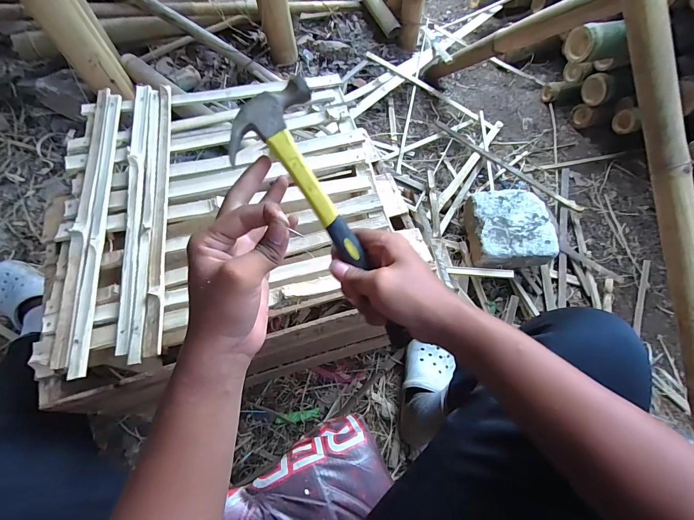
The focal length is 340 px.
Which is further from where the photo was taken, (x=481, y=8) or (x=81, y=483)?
(x=481, y=8)

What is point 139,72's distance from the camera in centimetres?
106.4

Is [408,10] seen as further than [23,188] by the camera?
Yes

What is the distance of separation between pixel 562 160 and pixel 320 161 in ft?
3.079

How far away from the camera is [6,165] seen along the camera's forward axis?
1.006m

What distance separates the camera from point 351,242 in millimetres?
326

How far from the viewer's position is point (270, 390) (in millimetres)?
787

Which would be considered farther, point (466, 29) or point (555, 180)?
point (466, 29)

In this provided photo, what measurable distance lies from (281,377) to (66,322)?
0.453m

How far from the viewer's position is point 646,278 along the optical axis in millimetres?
924

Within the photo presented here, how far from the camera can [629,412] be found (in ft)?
0.862

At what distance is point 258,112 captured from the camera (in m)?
0.298

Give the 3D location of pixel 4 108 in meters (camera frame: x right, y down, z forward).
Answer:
(-1.078, -0.477, 1.074)

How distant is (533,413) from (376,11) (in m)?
1.416

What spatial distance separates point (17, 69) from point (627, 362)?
182.3 centimetres

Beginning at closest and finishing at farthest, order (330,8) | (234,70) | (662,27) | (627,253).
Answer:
(662,27)
(627,253)
(234,70)
(330,8)

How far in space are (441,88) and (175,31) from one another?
3.154ft

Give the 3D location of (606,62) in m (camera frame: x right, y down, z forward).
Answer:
(0.771, -0.587, 1.013)

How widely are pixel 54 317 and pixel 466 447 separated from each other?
55.2cm

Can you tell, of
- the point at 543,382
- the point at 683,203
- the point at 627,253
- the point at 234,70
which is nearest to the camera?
the point at 543,382

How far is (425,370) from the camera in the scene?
75.1cm

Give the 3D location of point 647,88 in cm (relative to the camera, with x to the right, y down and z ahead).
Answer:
(45.7, -26.1, 52.0)

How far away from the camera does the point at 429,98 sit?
121.3cm
